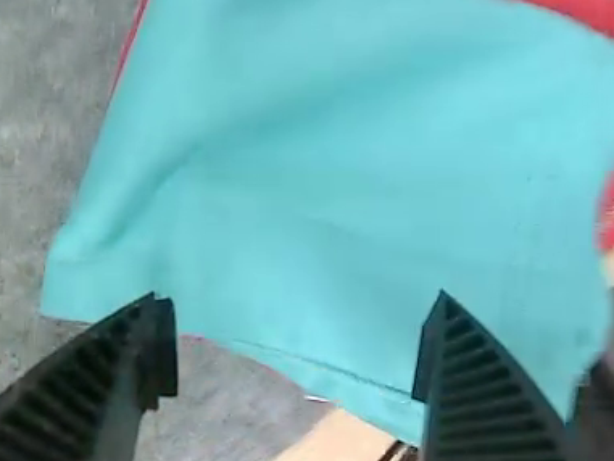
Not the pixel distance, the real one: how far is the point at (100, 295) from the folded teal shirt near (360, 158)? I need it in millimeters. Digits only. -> 99
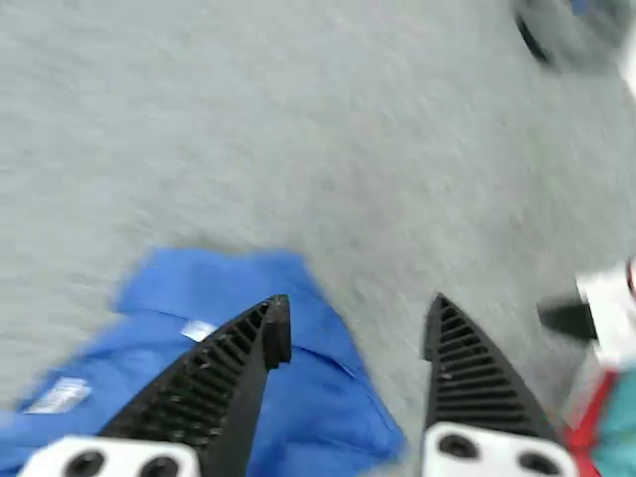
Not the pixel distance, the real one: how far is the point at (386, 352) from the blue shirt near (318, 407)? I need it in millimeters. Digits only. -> 70
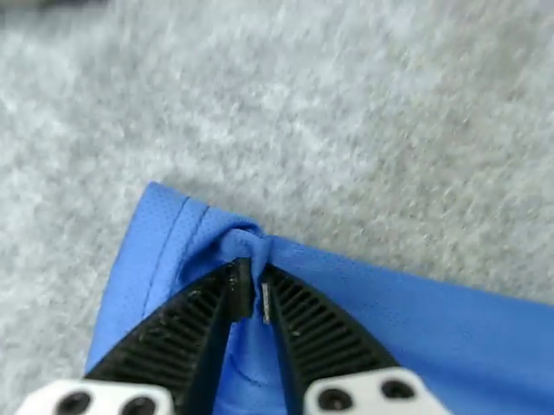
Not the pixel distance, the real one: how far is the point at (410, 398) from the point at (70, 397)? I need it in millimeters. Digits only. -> 63
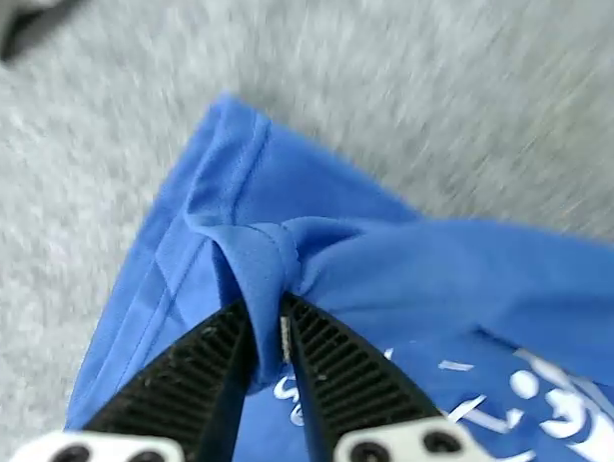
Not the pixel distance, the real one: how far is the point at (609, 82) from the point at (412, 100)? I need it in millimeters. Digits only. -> 78
